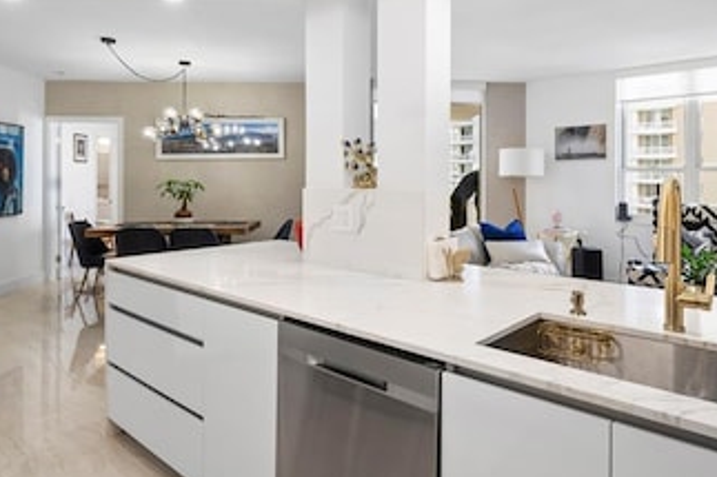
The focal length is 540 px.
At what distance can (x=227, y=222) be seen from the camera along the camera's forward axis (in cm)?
645

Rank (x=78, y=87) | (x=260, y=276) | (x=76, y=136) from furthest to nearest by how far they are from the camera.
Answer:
(x=76, y=136) > (x=78, y=87) > (x=260, y=276)

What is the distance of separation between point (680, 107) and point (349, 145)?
4668 mm

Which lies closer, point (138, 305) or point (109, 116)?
point (138, 305)

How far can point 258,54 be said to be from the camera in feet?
16.8

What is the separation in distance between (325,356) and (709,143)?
5508 millimetres

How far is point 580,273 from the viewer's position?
5754 mm

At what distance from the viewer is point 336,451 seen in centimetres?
151

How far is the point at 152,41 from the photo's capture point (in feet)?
15.1

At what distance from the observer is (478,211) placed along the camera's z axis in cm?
655

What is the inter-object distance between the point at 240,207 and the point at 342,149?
4423mm

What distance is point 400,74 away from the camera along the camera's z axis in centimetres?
225

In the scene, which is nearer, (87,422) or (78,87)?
(87,422)

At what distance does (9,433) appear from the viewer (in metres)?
2.74

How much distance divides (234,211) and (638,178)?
4741 millimetres

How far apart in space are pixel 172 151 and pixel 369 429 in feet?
19.3

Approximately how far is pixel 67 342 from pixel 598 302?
3961 millimetres

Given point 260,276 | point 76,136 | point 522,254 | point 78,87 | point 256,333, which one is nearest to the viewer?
point 256,333

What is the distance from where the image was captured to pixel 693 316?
1.51 meters

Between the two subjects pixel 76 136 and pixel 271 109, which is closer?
pixel 271 109

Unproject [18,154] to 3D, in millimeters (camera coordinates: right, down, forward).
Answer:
(-3580, -917, 5884)

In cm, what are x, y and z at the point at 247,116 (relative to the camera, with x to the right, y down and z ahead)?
(-133, -151, 661)

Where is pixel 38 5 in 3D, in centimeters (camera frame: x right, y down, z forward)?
(-212, -157, 365)
